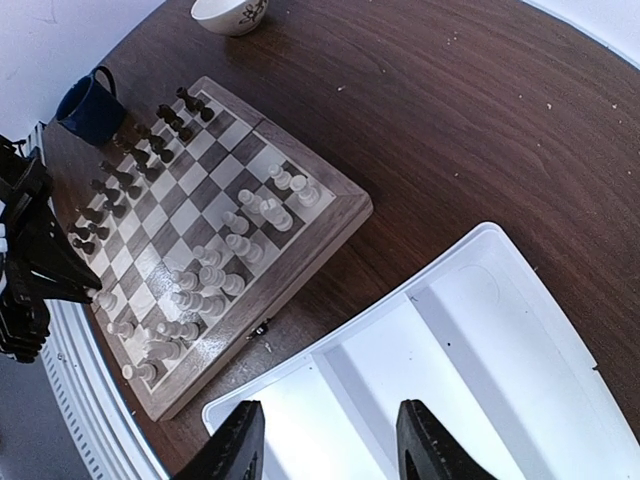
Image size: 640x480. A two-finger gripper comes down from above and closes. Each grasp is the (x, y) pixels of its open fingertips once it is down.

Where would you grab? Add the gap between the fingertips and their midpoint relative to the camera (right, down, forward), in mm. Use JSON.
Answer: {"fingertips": [[166, 383], [172, 299]], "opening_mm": 77, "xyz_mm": [-138, 91, 268]}

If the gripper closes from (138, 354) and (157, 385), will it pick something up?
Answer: Yes

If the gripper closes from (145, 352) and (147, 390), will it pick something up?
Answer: Yes

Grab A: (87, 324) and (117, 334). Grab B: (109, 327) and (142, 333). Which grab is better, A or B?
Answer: B

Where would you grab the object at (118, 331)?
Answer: [[124, 347], [127, 313]]

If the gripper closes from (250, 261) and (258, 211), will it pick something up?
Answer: No

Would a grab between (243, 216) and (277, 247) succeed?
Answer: No

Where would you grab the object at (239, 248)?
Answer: [[237, 268], [257, 230]]

